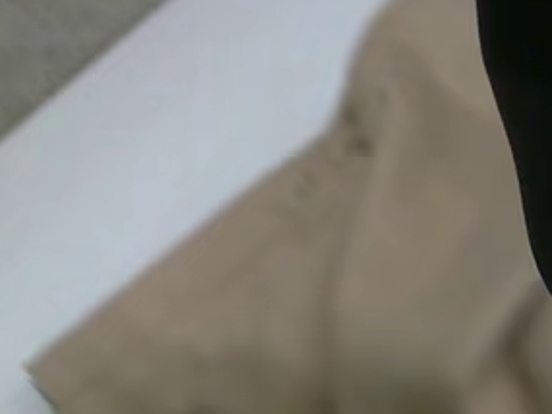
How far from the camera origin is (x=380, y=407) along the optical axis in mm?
270

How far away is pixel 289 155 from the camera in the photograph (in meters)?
0.431

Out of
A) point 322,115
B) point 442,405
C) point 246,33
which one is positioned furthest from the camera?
point 246,33

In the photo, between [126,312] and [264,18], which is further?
[264,18]

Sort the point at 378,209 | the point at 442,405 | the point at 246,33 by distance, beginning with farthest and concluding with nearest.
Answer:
the point at 246,33
the point at 378,209
the point at 442,405

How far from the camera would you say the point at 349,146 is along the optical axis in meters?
0.418

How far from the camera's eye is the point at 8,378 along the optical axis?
0.390m

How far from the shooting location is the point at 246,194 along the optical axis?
0.416 m

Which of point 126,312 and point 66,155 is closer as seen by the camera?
point 126,312

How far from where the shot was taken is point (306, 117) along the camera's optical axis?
50.4 centimetres

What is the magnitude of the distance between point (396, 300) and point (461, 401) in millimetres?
56

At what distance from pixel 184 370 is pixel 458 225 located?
131 mm

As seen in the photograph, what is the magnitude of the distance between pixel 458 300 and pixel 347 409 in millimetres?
61

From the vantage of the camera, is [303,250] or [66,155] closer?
[303,250]

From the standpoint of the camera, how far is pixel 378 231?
1.136ft

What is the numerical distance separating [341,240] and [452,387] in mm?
105

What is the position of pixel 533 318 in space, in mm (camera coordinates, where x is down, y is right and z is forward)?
(39, 89, 279)

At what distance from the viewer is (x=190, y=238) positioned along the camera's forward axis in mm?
402

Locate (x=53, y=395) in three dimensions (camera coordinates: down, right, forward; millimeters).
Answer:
(89, -105, 344)

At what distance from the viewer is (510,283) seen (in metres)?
0.297

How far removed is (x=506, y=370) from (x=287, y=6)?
0.447 meters

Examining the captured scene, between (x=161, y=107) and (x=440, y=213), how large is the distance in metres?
0.300

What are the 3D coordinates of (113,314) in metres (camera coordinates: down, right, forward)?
(0.054, -0.082, 0.374)
